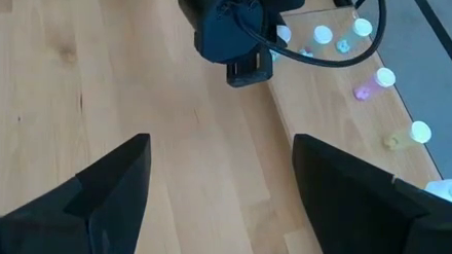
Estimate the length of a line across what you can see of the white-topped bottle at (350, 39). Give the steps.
Actual size: about 6.4 cm
Edge pixels: (339, 51), (368, 21)
Size in the image = sqrt((368 - 339)^2 + (51 - 21)^2) = 42 px
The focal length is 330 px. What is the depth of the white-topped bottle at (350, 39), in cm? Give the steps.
Depth = focal length * actual size / size in the image = 330 * 6.4 / 42 = 50.3 cm
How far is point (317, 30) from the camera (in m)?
0.467
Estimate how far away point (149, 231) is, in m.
0.435
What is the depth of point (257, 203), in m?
0.465
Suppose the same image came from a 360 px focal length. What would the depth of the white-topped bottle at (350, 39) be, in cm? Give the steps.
Depth = focal length * actual size / size in the image = 360 * 6.4 / 42 = 54.9 cm
